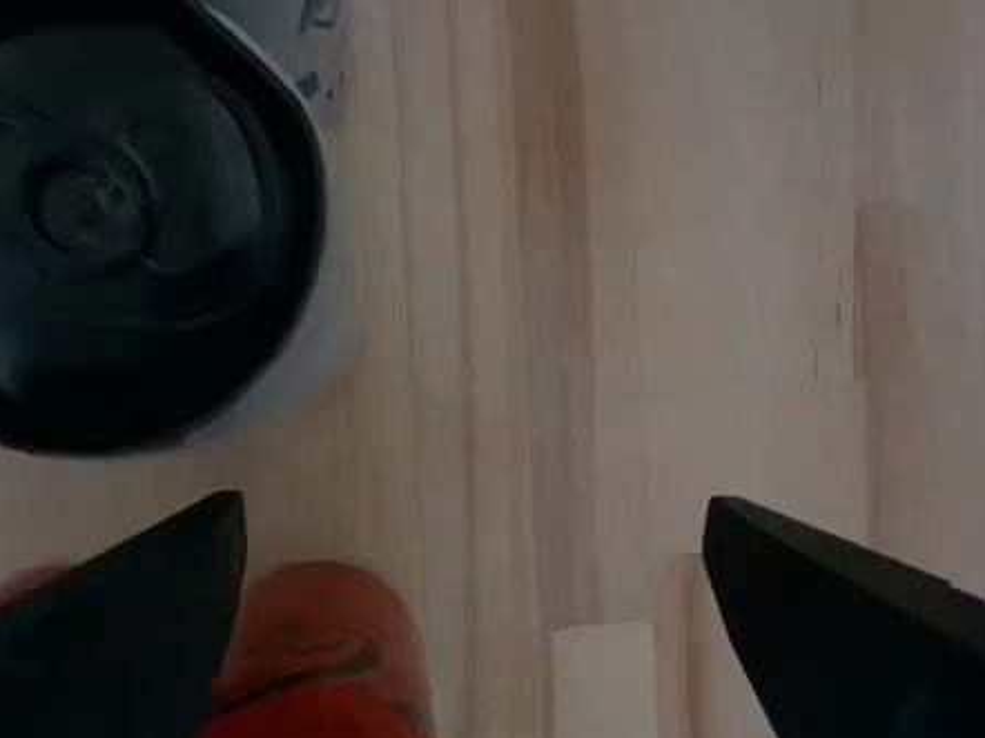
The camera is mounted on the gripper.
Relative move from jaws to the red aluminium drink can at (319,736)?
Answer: To get to the red aluminium drink can at (319,736): 29mm to the left, 38mm down and 1mm back.
